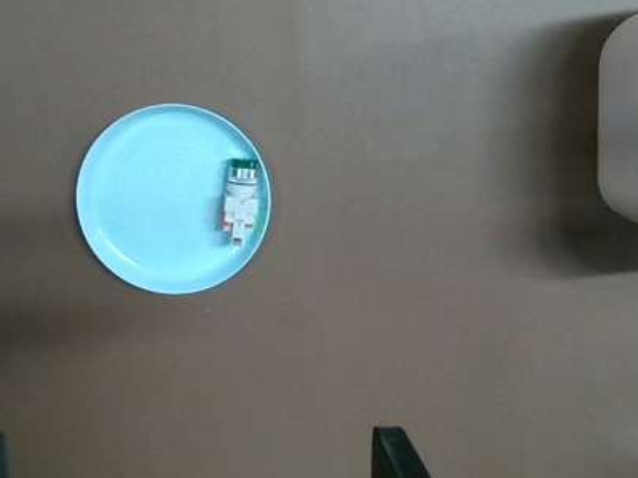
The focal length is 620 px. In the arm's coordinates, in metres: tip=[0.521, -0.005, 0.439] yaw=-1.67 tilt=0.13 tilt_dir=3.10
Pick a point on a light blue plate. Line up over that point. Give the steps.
Light blue plate: pixel (153, 171)
Spot straight below the gripper: (216, 175)
Gap right in the picture ~ -0.059 m
Gap up in the picture ~ 0.005 m
Picture right, in the arm's axes = (cos(yaw), sin(yaw)) = (cos(-1.67), sin(-1.67)) = (-0.099, -0.995)
Picture up, in the arm's axes = (-sin(yaw), cos(yaw)) = (0.995, -0.099)
Move = gap right * picture right + gap up * picture up = -0.059 * (-0.099, -0.995) + 0.005 * (0.995, -0.099) = (0.011, 0.058) m
Goal = tip + move = (0.521, -0.005) + (0.011, 0.058) = (0.532, 0.053) m
Distance to move = sqrt(0.011**2 + 0.058**2) = 0.059 m
Lined up to begin with (within 0.02 m)? 0.059 >= 0.02, so no
